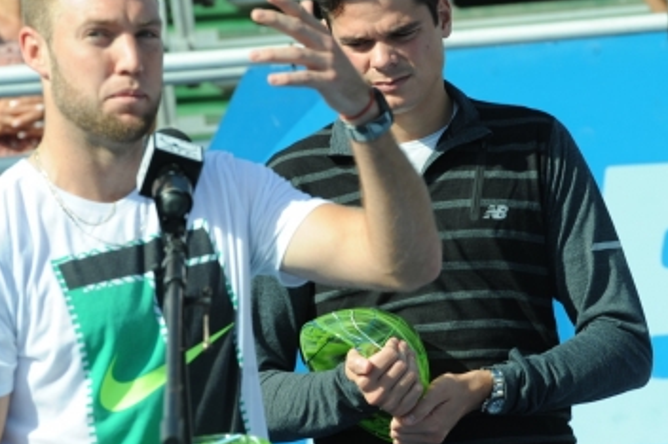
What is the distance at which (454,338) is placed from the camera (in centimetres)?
606

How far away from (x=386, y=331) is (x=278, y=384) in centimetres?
40

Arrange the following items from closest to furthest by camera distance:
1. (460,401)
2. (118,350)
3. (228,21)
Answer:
(118,350), (460,401), (228,21)

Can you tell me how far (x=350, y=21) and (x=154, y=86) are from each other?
143 centimetres

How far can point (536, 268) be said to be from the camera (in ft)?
20.2

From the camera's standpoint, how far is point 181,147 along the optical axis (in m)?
4.79

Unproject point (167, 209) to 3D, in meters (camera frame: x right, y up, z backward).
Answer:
(-0.23, 0.02, -4.47)

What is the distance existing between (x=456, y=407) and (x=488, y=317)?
1.25 ft

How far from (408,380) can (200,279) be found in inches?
31.0

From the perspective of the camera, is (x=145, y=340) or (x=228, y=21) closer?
(x=145, y=340)

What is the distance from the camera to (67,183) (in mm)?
4892

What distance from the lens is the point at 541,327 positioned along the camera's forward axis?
243 inches

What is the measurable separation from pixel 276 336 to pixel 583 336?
663 millimetres

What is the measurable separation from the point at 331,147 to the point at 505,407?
843mm

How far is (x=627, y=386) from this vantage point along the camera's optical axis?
20.0ft

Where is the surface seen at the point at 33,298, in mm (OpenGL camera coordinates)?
(-435, -111, -4703)

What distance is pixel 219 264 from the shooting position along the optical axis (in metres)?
4.92

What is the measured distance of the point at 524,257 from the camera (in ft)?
20.1

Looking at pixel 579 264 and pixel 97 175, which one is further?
pixel 579 264

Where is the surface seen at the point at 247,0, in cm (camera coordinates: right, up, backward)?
(-39, 100, -1472)

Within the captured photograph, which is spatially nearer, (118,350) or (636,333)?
(118,350)

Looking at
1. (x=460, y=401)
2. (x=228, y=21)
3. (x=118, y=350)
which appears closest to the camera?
(x=118, y=350)

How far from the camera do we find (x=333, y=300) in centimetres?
621
